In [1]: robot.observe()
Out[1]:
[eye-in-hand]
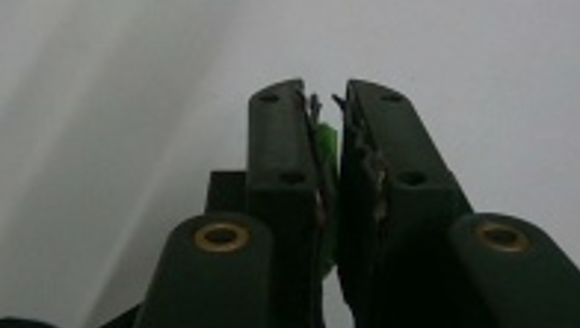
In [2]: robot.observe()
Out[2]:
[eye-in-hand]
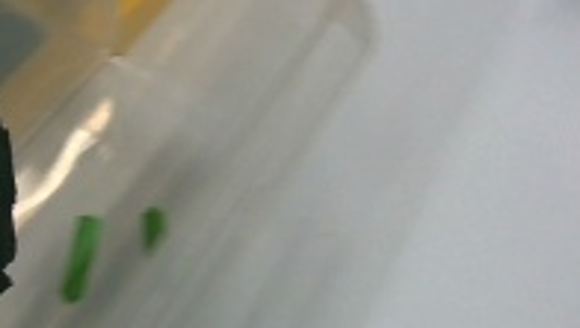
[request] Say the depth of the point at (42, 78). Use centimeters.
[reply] 19.5
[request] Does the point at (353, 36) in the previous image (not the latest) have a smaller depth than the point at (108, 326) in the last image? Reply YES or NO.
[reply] YES
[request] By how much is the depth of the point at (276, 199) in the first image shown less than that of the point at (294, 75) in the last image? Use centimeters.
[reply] 5.4
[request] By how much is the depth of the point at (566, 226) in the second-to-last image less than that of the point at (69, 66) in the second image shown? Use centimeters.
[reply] 6.7
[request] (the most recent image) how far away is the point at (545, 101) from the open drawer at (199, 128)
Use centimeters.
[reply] 15.1
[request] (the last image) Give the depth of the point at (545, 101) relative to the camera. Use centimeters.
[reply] 28.2
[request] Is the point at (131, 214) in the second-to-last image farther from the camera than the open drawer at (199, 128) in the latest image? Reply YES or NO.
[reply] NO
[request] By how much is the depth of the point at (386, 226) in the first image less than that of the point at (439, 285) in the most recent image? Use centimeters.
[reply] 15.4
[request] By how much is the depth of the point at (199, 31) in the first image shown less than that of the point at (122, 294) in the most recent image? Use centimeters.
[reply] 6.4
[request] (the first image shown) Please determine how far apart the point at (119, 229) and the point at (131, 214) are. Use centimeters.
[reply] 0.4
